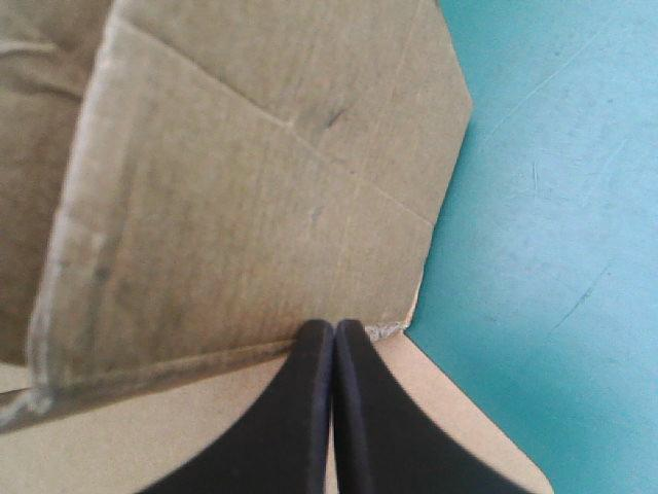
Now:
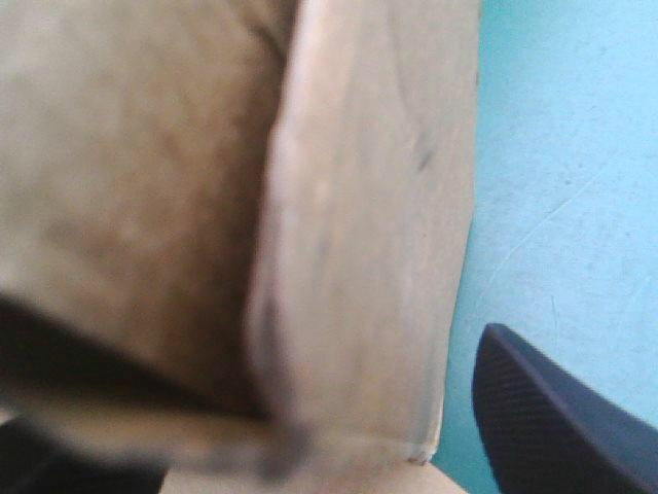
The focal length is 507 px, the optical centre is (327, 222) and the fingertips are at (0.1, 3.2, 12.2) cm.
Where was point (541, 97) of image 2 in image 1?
out of view
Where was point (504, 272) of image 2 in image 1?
[491, 142]
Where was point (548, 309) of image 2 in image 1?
[529, 174]
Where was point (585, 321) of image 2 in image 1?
[561, 185]
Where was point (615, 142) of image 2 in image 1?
[607, 10]
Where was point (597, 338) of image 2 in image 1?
[570, 197]
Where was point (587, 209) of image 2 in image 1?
[573, 79]
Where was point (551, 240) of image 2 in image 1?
[537, 110]
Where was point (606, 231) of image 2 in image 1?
[589, 99]
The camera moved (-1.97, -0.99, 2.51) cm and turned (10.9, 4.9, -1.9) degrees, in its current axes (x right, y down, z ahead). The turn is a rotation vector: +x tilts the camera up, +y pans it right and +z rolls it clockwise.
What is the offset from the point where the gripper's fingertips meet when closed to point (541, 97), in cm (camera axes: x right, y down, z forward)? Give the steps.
Match in image 1: out of view, so can't triangulate
Depth by eye ≈ 23.9 cm
Right of the camera = (x − centre x) × depth ÷ focal length = (541 − 327) × 23.9 ÷ 507 = 10.1 cm
Down from the camera = (y − centre y) × depth ÷ focal length = (97 − 222) × 23.9 ÷ 507 = -5.9 cm
From the fingertips = (right, down, depth) − fingertips = (10.1, -5.9, 23.9) − (0.1, 3.2, 12.2) = (10.0, -9.1, 11.7) cm
If I closed now, would that point be between the fingertips? no
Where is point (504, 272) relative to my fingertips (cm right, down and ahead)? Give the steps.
Match in image 1: (491, 142)
Lens distortion: small
Without the rotation = (491, 142) rotated by (-10.9, -4.9, 1.9) degrees = (444, 244)
Disparity in x = 444 − 504 = -60 px
Pixels from centre = 444 − 327 = 117 px
Depth = (focal length × move right − pixels from centre × move ahead) ÷ disparity = (507 × (-1.97) − 117 × 2.51) ÷ (-60) = (-998.79 − 293.67) ÷ (-60) = -1292.46 ÷ (-60) = 21.5 cm
Right of the camera = (x − centre x) × depth ÷ focal length = (504 − 327) × 21.5 ÷ 507 = 7.5 cm
Down from the camera = (y − centre y) × depth ÷ focal length = (272 − 222) × 21.5 ÷ 507 = 2.1 cm
From the fingertips = (right, down, depth) − fingertips = (7.5, 2.1, 21.5) − (0.1, 3.2, 12.2) = (7.4, -1.1, 9.3) cm
If I closed now, would that point be between the fingertips? no
